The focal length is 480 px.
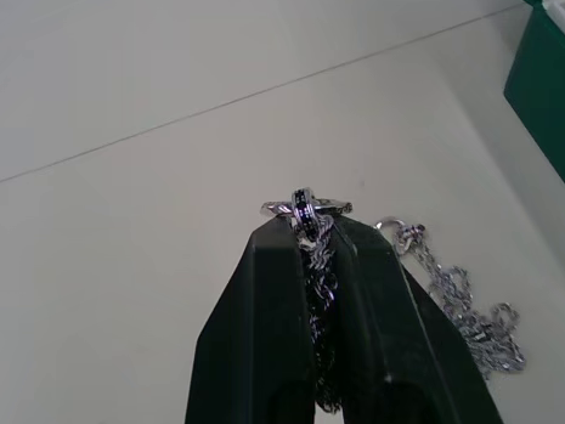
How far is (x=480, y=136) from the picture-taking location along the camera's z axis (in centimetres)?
24.2

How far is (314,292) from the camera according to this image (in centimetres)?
8.2

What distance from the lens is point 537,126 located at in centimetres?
22.3

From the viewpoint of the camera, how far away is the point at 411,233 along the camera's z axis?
228 millimetres

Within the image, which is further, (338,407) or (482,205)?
(482,205)

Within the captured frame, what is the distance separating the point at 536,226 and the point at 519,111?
0.06 m

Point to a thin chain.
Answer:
(306,213)

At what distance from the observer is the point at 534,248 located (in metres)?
0.21

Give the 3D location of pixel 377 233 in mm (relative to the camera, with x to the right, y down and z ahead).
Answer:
(16, 4, 83)

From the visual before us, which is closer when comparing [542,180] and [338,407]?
[338,407]

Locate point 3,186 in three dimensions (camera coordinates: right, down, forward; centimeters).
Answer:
(-18.7, -1.7, 31.2)

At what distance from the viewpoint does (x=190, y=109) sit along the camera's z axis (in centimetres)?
30.3

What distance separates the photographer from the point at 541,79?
20.9 centimetres

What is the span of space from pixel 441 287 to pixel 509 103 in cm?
9.9

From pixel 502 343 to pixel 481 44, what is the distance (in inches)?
6.33

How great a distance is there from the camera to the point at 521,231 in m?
0.22

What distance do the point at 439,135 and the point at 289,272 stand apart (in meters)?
0.20

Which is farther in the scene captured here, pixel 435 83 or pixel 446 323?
pixel 435 83
